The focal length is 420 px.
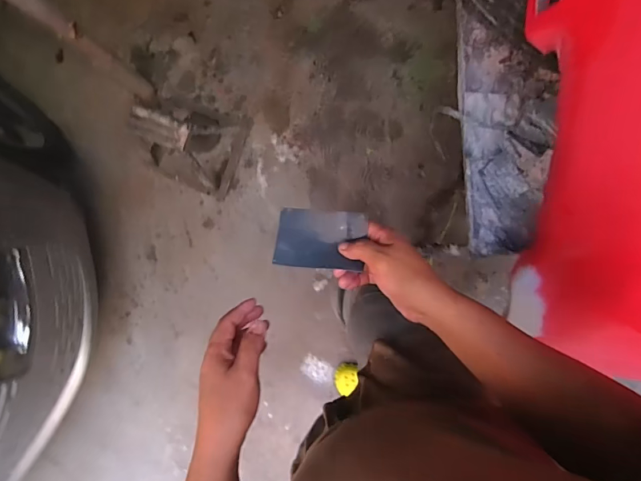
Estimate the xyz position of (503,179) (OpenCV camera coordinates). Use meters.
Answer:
(0.310, -0.104, 0.702)

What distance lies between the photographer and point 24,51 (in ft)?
4.924

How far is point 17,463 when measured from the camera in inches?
46.15

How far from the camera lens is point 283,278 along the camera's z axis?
1.482 metres

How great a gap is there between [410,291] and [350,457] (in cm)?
16.9

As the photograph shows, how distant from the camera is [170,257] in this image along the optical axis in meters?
1.512

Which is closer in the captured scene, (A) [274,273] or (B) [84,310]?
(B) [84,310]

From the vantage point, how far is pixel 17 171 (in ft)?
3.230

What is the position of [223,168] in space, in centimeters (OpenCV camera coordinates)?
(-33.9, -25.1, 146.0)

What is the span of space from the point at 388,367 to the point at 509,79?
1.711 feet

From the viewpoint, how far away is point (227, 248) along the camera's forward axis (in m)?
1.505

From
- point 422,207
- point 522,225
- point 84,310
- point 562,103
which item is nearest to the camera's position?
point 562,103

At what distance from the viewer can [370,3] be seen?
1432 mm

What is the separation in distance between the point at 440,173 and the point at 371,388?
94.7 centimetres

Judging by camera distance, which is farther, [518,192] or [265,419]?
[265,419]

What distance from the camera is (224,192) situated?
57.90 inches

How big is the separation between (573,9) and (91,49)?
1.201 metres

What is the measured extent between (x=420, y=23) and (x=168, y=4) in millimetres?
893

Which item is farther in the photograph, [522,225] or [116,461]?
[116,461]

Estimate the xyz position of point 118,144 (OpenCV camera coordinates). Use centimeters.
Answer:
(-74.7, -35.6, 154.8)

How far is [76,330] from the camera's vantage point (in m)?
1.157

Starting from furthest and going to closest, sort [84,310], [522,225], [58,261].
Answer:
[84,310] > [58,261] > [522,225]

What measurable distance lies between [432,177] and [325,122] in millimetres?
419
